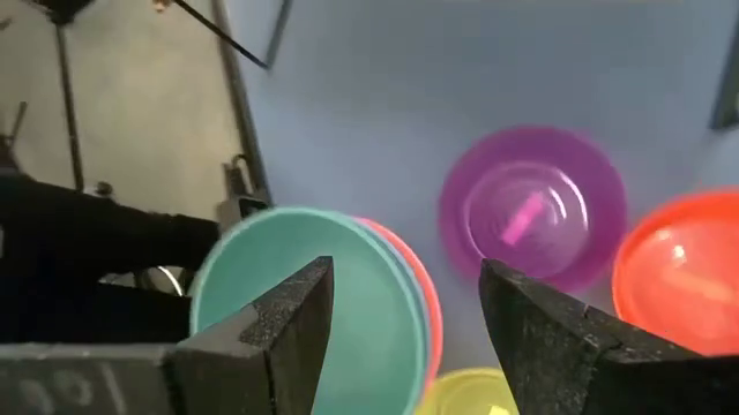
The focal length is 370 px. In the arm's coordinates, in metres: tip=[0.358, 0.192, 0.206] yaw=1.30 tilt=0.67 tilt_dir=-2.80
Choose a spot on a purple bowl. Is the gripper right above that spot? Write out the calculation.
Purple bowl: pixel (532, 203)
Going straight down, the gripper lands at: (494, 274)
Error right in the picture ≈ 0.032 m
Error up in the picture ≈ 0.056 m
Picture right, in the arm's axes = (cos(yaw), sin(yaw)) = (cos(1.30), sin(1.30)) = (0.267, 0.964)
Picture up, in the arm's axes = (-sin(yaw), cos(yaw)) = (-0.964, 0.267)
Move = error right · picture right + error up · picture up = 0.032 · (0.267, 0.964) + 0.056 · (-0.964, 0.267) = (-0.045, 0.046) m
Target = tip + move = (0.358, 0.192) + (-0.045, 0.046) = (0.313, 0.238) m
Distance to move = √((-0.045)² + 0.046²) = 0.064 m
Lined up (within 0.02 m)? 0.064 ≥ 0.02, so no
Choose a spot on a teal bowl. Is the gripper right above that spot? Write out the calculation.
Teal bowl: pixel (371, 384)
Going straight down, the gripper lands at: (494, 274)
Error right in the picture ≈ -0.065 m
Error up in the picture ≈ -0.067 m
Picture right, in the arm's axes = (cos(yaw), sin(yaw)) = (cos(1.30), sin(1.30)) = (0.267, 0.964)
Picture up, in the arm's axes = (-sin(yaw), cos(yaw)) = (-0.964, 0.267)
Move = error right · picture right + error up · picture up = -0.065 · (0.267, 0.964) + (-0.067) · (-0.964, 0.267) = (0.047, -0.081) m
Target = tip + move = (0.358, 0.192) + (0.047, -0.081) = (0.405, 0.111) m
Distance to move = √(0.047² + (-0.081)²) = 0.094 m
Lined up (within 0.02 m)? 0.094 ≥ 0.02, so no
